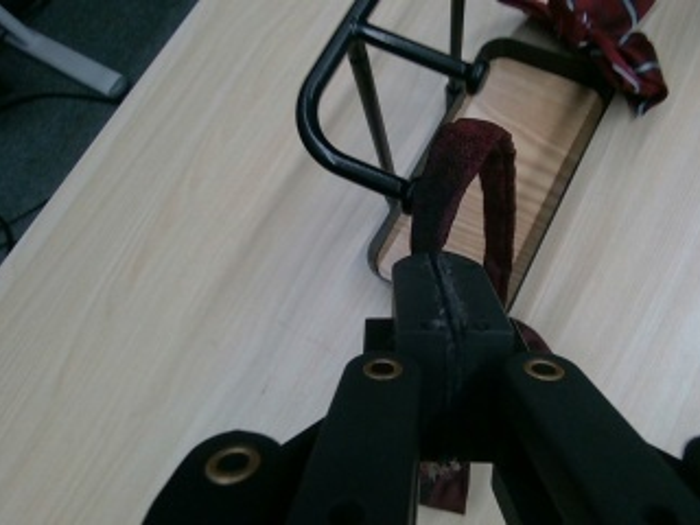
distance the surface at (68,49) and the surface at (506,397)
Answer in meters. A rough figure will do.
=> 1.79 meters.
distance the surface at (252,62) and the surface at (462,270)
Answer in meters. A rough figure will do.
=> 0.37 meters.
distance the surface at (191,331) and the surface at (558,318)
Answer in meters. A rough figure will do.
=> 0.26 meters.
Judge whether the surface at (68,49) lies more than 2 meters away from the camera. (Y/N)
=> N.
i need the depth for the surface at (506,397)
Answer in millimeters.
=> 71 millimeters.
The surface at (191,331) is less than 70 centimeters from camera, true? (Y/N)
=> Y.
